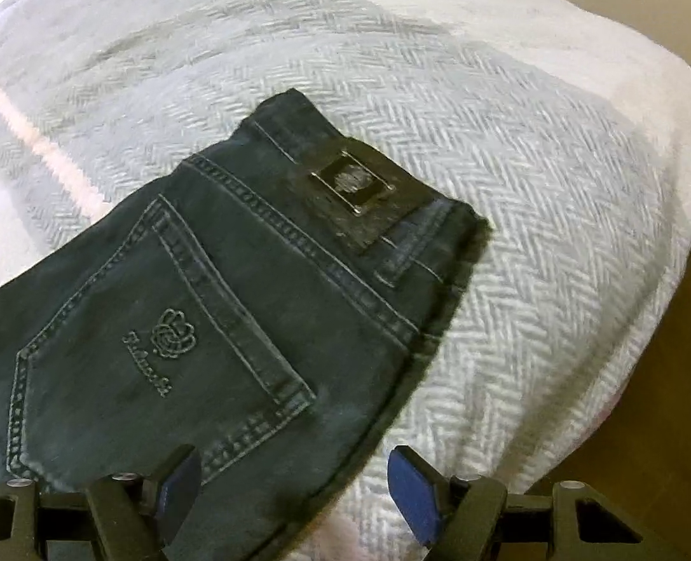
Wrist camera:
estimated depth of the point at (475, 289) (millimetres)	240
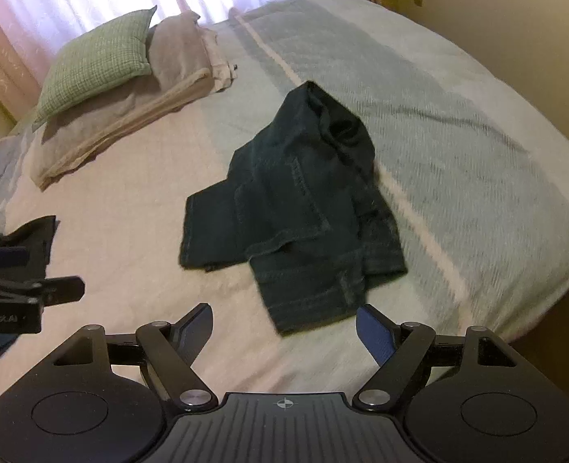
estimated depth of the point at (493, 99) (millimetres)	566
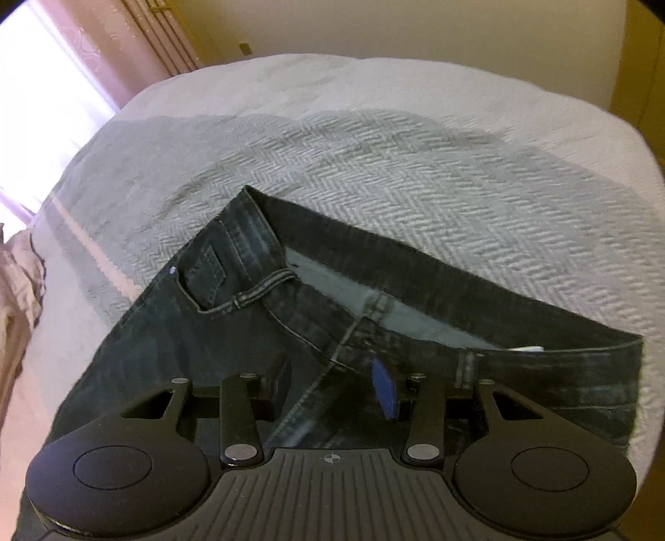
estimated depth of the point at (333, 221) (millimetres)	261
